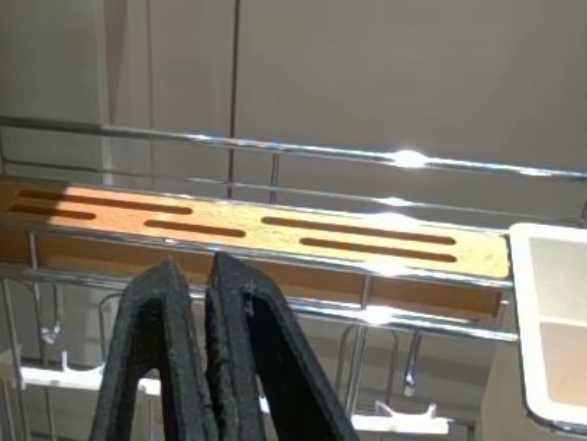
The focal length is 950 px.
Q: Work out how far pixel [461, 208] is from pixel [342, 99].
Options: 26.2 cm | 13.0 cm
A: 13.0 cm
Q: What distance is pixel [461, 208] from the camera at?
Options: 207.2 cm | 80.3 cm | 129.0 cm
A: 80.3 cm
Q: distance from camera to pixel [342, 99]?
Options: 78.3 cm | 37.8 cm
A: 78.3 cm
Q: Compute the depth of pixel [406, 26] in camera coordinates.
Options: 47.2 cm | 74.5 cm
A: 74.5 cm
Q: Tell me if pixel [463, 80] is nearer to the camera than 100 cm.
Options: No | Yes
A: Yes
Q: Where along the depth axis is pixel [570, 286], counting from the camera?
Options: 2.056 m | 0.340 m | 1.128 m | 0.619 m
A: 0.619 m
